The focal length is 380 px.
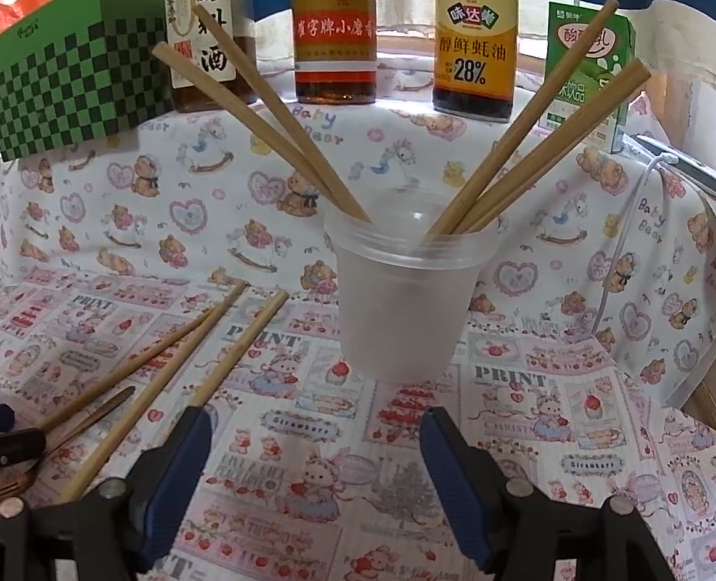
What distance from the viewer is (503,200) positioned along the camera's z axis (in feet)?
0.475

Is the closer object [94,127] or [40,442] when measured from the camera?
[40,442]

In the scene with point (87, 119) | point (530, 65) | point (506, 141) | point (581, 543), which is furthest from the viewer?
point (530, 65)

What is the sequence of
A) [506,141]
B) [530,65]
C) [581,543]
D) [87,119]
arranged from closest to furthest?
[581,543] → [506,141] → [87,119] → [530,65]

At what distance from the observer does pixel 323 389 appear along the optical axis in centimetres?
22.0

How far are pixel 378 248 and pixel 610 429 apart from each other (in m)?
0.187

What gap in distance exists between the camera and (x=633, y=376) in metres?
0.277

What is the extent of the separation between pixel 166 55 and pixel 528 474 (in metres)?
0.272

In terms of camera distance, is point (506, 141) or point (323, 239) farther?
point (323, 239)

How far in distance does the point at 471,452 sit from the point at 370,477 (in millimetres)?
101

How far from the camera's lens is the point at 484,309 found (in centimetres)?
29.5

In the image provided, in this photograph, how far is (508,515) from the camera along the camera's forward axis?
0.067 metres

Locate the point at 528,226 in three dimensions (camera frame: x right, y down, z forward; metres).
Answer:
(0.123, -0.047, 0.249)

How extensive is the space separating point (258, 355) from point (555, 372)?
209 millimetres

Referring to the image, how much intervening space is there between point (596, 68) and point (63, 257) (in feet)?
1.689

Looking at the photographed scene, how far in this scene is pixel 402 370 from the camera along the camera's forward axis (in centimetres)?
22.0

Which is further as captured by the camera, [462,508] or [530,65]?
[530,65]

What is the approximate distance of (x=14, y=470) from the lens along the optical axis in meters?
0.132

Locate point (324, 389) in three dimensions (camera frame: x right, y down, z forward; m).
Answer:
(-0.020, 0.059, 0.220)

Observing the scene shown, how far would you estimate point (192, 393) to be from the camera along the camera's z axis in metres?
0.208

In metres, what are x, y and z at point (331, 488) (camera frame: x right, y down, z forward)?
(-0.011, 0.096, 0.164)

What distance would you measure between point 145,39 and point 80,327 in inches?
9.61

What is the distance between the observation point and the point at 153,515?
0.192 feet
